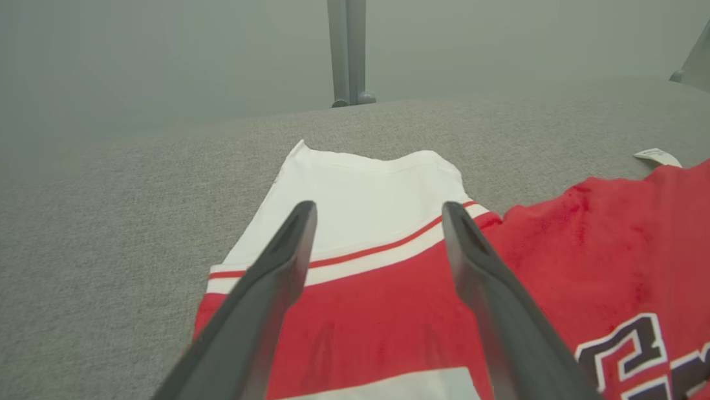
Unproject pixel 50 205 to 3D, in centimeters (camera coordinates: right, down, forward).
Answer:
(-20.7, 0.4, 21.6)

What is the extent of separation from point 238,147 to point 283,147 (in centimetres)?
3.9

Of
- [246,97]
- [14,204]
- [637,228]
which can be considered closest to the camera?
[637,228]

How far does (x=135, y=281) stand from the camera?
6.64 inches

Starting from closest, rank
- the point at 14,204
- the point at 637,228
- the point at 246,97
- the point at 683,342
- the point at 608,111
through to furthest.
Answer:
the point at 683,342 < the point at 637,228 < the point at 14,204 < the point at 608,111 < the point at 246,97

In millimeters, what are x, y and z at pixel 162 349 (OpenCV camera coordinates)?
(-86, 67, 144)

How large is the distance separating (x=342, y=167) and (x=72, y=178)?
7.95 inches

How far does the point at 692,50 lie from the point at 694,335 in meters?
1.111

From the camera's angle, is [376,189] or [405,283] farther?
[376,189]

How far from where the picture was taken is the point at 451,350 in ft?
0.451

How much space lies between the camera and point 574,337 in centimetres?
13.9

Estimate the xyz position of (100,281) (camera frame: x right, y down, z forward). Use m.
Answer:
(-0.134, 0.043, 0.169)

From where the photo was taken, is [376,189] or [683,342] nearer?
[683,342]

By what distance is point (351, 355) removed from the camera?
137mm

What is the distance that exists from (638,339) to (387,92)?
62.6cm

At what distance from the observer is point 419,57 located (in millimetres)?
645

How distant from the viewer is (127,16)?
1.475ft

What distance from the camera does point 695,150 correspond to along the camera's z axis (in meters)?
0.259

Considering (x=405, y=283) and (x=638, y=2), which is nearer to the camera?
(x=405, y=283)

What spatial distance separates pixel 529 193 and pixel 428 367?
143 mm

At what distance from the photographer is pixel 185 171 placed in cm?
24.1

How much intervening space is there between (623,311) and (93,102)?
69.8 centimetres

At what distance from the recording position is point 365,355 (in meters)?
0.137
